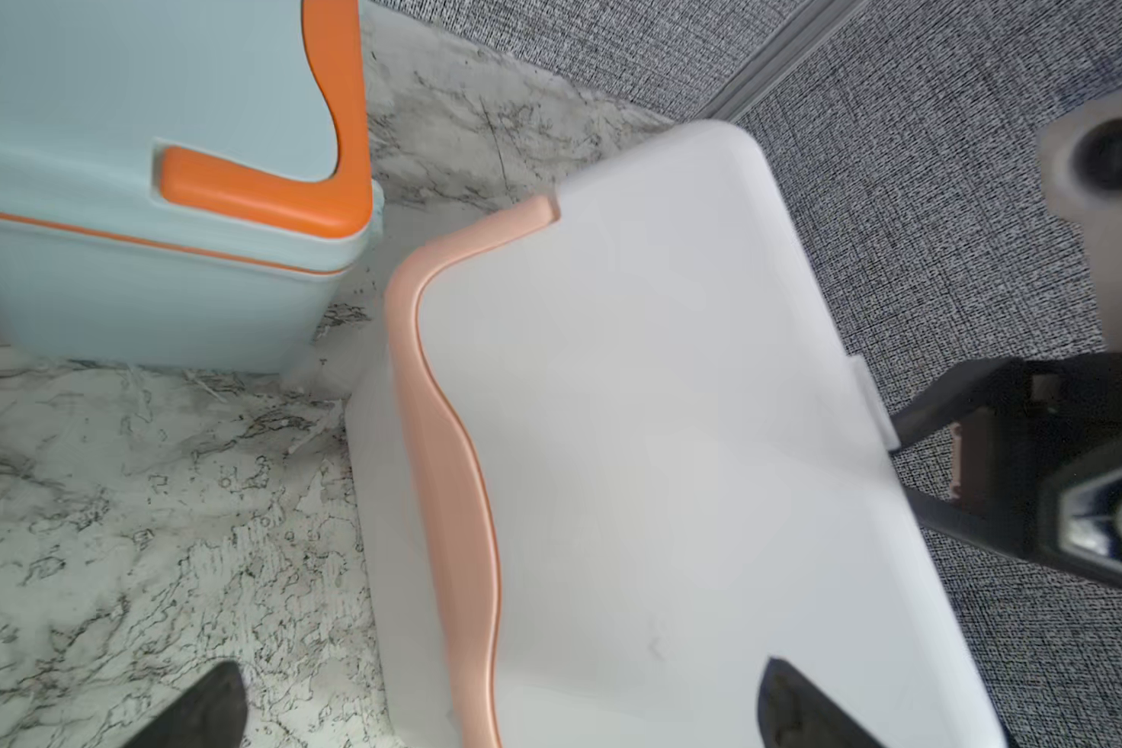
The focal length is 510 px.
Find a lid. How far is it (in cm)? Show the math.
Pixel: (669, 524)
Edges: (443, 619), (887, 454)
Span in pixels = sqrt((887 - 443)^2 + (619 - 454)^2) = 474 px
Actual span: about 14.3 cm
Depth = focal length * actual span / span in pixels = 510 * 14.3 / 474 = 15.4 cm
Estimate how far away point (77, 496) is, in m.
0.254
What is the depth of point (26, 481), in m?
0.246
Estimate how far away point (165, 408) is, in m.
0.287
